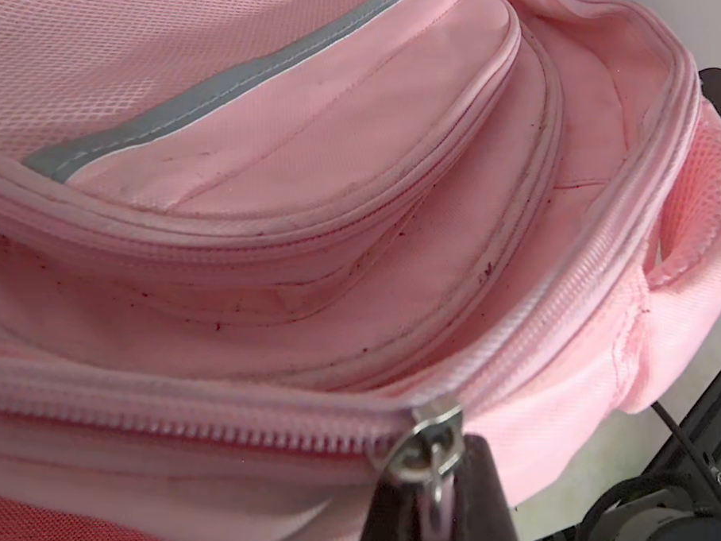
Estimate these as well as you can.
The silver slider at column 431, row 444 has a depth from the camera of 0.085m.
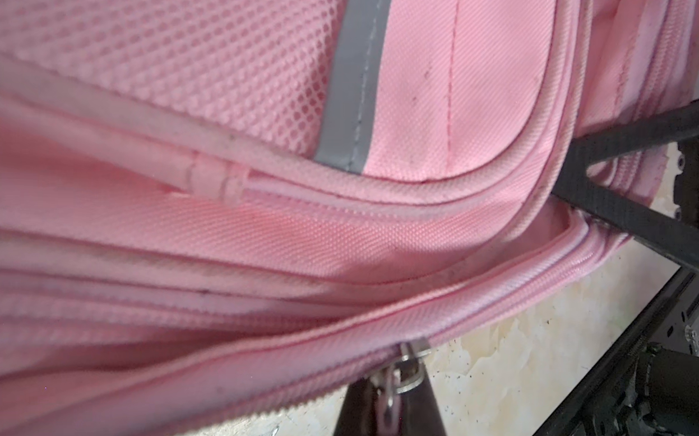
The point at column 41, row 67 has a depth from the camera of 0.051m.
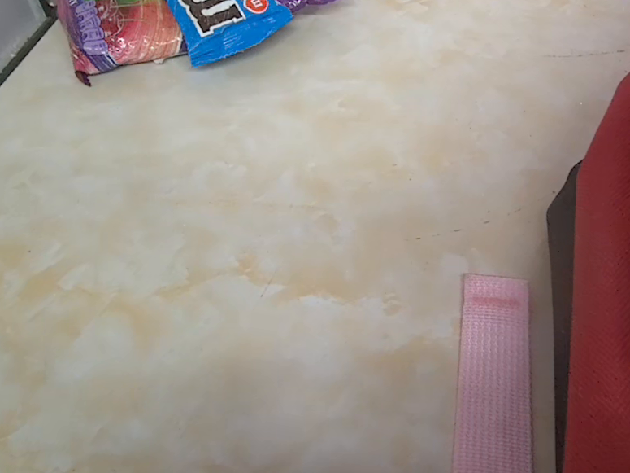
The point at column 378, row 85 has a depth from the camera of 0.306m.
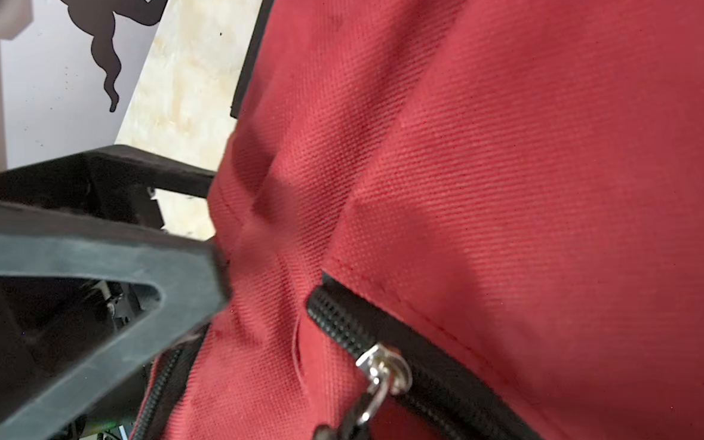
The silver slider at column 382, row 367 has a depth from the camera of 0.096m.
